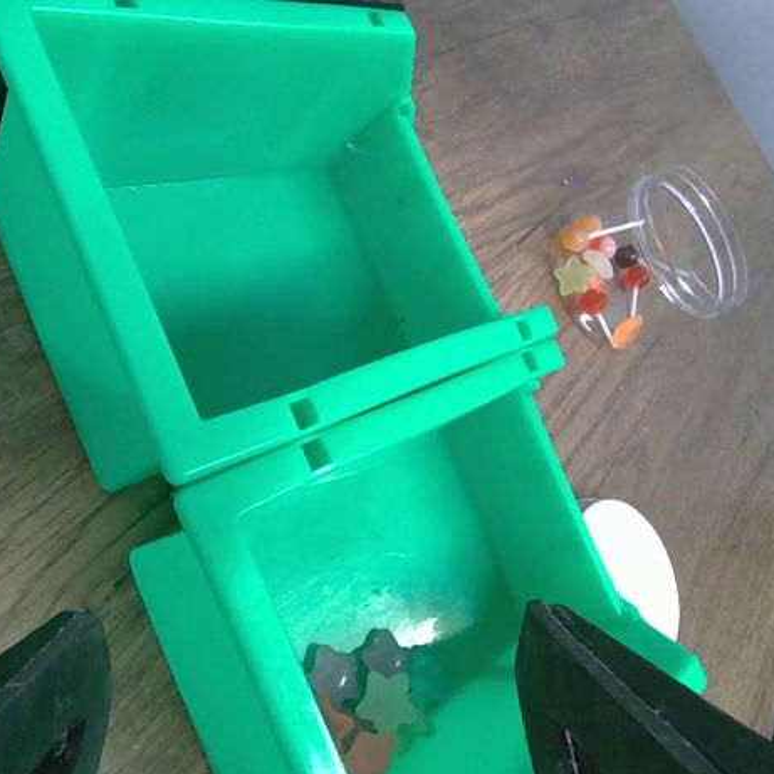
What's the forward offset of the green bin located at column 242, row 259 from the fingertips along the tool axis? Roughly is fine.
approximately 18 cm

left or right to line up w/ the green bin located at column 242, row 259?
left

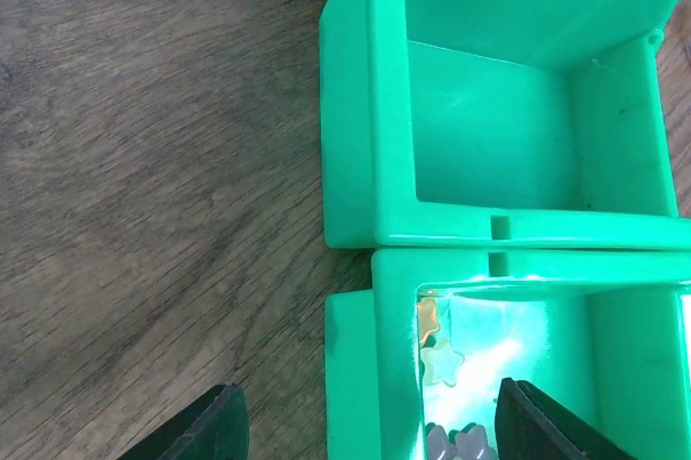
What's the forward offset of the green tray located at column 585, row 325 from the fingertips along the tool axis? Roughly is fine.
approximately 12 cm

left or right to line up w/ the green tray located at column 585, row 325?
right

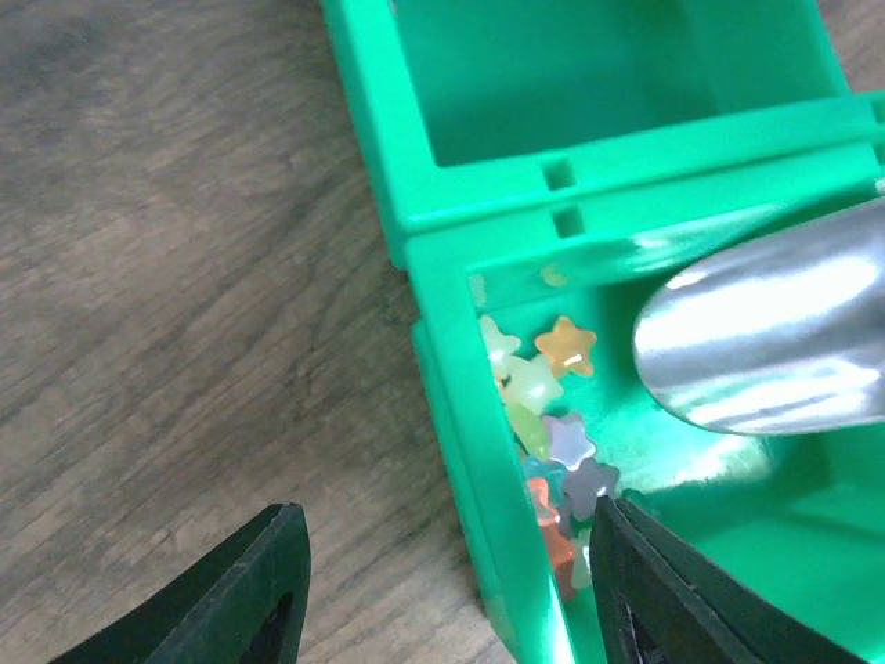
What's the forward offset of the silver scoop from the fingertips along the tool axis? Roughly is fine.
approximately 7 cm

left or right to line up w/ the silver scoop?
right

